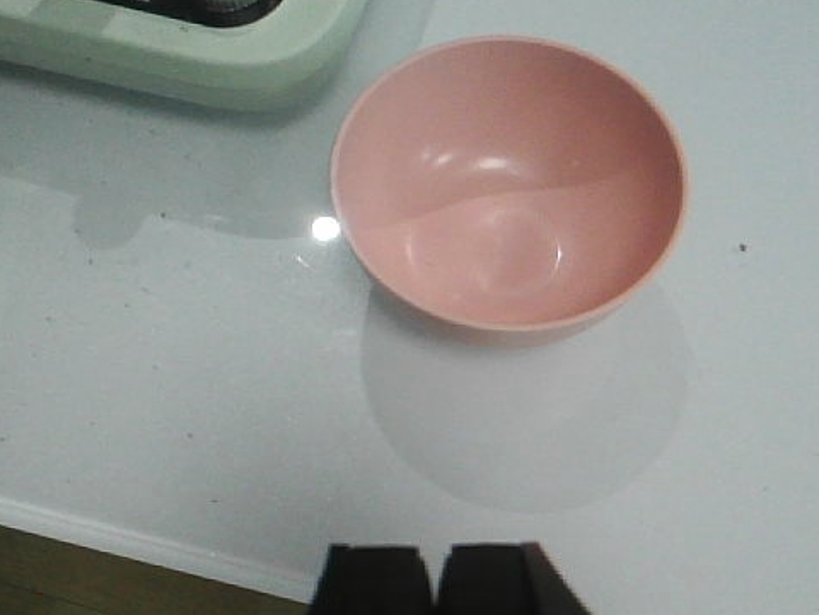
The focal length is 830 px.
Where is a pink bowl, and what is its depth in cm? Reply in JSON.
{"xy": [505, 175], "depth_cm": 36.7}
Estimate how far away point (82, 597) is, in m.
1.070
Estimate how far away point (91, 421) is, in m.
0.334
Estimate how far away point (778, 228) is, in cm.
37.8
